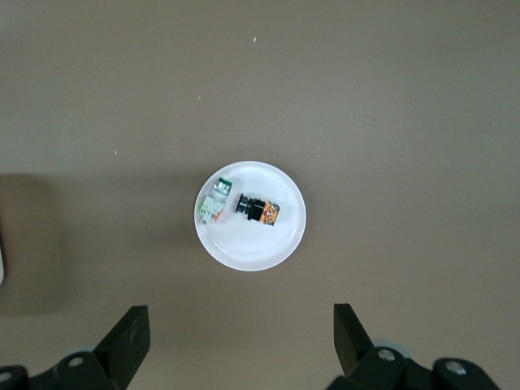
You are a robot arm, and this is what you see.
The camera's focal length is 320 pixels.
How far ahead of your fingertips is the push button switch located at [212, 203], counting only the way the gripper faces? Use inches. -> 13.3 inches.
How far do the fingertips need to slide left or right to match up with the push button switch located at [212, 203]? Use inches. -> Left 2.5 inches.
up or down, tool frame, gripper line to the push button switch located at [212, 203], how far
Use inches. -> Up 0.4 inches.
